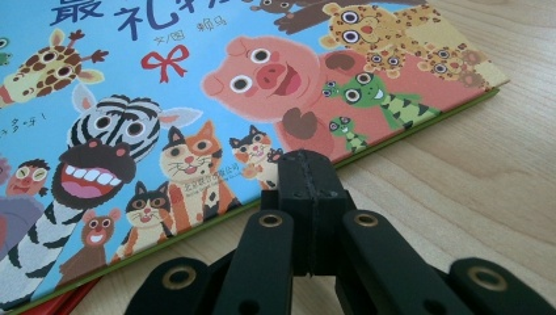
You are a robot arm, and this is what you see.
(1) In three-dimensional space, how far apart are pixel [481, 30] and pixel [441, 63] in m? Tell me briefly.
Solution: ~0.054 m
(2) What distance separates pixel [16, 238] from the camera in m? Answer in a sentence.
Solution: I'd say 0.107 m.
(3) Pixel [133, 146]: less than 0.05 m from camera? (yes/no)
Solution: No
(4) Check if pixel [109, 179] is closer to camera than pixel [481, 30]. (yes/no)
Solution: Yes
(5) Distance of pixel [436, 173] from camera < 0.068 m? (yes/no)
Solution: No
